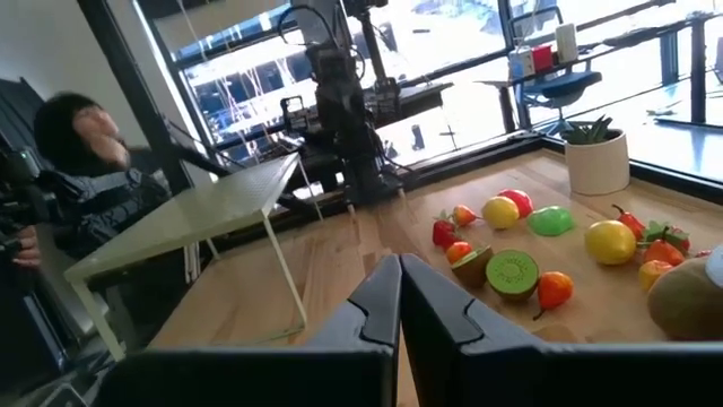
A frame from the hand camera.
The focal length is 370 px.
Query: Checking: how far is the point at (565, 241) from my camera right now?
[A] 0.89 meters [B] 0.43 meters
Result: B
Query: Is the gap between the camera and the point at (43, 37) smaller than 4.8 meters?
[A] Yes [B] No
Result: A
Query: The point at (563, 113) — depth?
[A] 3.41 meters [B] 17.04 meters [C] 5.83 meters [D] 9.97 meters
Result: A
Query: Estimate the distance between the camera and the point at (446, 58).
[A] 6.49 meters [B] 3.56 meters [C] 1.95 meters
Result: B
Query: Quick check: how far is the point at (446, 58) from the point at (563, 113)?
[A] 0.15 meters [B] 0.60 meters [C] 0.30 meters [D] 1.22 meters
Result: D
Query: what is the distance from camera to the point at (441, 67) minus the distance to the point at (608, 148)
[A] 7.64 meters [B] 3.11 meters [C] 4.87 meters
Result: B
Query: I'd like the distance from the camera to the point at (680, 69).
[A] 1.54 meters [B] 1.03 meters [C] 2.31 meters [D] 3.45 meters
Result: D
